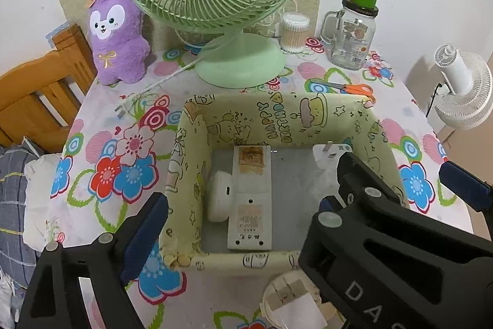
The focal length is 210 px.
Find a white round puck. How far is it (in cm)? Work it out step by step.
Pixel: (218, 195)
Edges: (219, 170), (219, 222)
Apparent size = 222 - 170 = 52 px
Real size: about 5.3 cm
Depth = focal length * real size / apparent size = 210 * 5.3 / 52 = 21.4 cm
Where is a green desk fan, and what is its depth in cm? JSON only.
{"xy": [236, 65], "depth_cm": 36.0}
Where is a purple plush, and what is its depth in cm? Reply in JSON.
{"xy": [115, 34], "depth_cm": 30.7}
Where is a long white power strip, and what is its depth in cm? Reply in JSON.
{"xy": [250, 196], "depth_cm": 21.5}
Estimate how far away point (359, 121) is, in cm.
21.1
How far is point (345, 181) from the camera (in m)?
0.085
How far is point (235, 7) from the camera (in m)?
0.212
